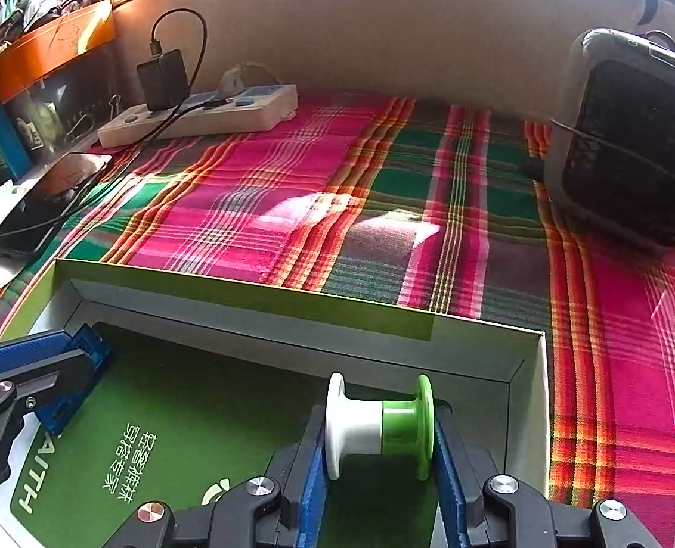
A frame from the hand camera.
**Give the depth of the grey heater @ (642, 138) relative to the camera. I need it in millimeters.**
141

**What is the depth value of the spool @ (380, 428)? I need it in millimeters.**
97

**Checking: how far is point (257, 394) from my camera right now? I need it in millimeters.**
136

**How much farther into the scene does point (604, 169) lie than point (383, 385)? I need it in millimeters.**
33

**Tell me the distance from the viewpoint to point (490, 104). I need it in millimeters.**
338

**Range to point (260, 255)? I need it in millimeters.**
196

